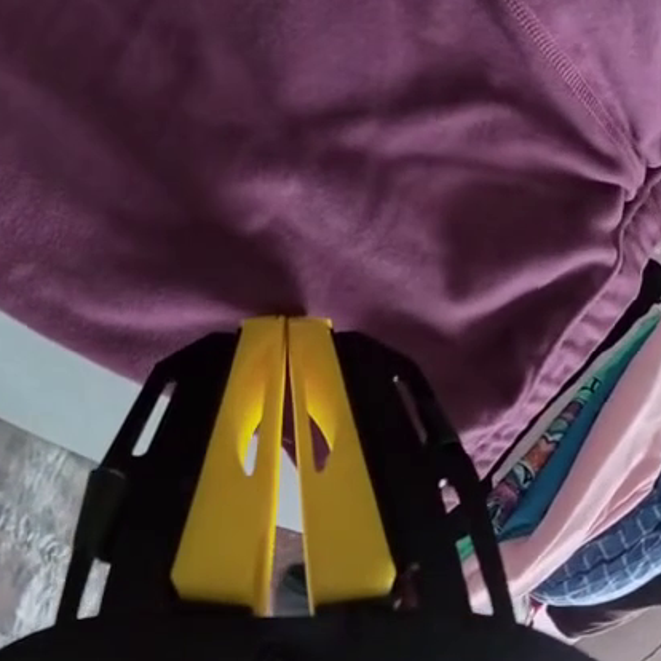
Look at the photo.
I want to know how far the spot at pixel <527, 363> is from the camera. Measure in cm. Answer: It's 17.2 centimetres away.
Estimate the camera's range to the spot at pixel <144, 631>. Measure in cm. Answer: Approximately 4.6 centimetres.
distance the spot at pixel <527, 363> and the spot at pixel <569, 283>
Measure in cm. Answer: Straight line: 3.6 centimetres.
